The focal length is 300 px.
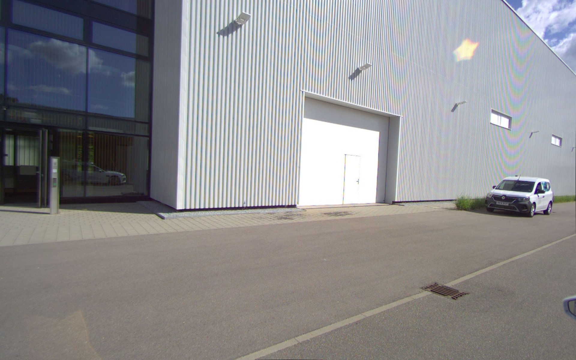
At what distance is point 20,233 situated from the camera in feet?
18.8

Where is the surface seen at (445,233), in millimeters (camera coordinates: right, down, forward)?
(4375, 1390, 8320)

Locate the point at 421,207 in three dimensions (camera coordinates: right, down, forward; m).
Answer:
(6.02, 1.12, 13.52)

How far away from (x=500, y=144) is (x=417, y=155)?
1219 centimetres

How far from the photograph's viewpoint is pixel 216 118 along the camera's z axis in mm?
9390

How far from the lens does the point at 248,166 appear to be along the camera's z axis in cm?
1018

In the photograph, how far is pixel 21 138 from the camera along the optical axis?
2089 cm

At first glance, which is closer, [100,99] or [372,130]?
[100,99]

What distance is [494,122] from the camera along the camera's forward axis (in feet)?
75.1

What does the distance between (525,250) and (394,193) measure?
8566mm

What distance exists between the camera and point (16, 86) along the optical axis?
9.35 meters

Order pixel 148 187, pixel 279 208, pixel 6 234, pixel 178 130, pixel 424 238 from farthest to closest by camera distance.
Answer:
pixel 148 187 → pixel 279 208 → pixel 178 130 → pixel 424 238 → pixel 6 234

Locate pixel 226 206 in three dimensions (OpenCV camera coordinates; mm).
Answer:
(-2131, 789, 9877)

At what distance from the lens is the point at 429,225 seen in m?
9.26

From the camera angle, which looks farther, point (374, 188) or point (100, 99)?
point (374, 188)

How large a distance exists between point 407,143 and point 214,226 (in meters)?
12.4

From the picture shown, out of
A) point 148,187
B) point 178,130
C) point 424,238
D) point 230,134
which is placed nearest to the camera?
point 424,238

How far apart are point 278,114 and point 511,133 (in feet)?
79.3

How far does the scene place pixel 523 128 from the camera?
2679 cm

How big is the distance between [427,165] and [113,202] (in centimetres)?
1596

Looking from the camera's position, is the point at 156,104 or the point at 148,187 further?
the point at 148,187

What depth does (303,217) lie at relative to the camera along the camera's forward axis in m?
9.07

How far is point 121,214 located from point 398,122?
1307 centimetres
